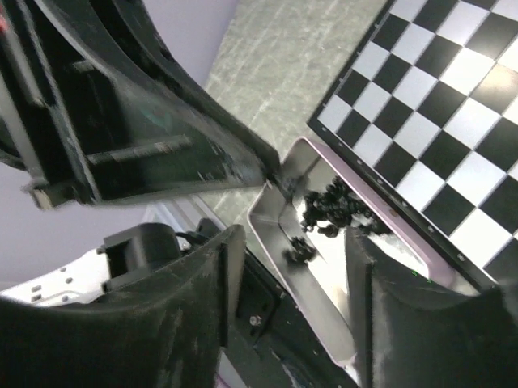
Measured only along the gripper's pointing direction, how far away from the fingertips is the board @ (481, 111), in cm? 14.1
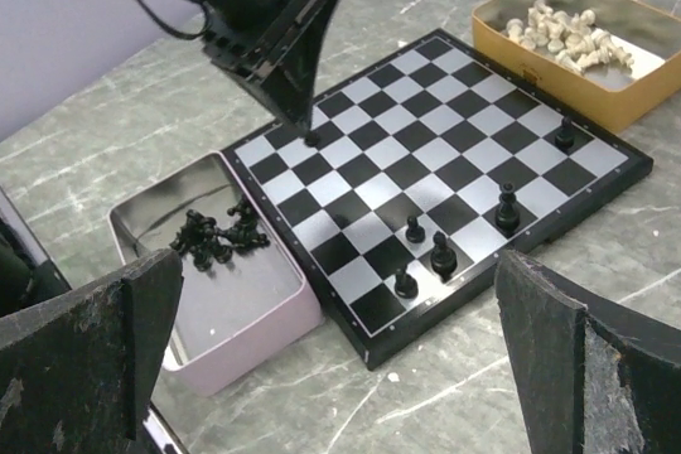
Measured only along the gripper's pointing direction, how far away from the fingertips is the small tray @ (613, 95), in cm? 27.4
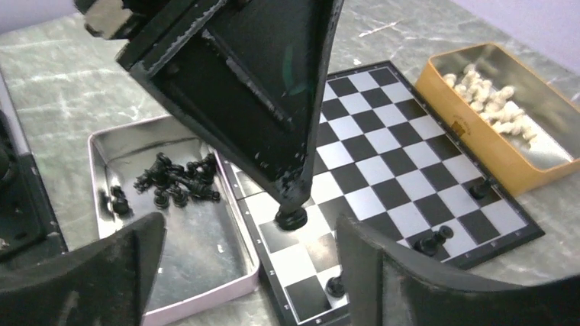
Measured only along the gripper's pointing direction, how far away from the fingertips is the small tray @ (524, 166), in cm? 14.6
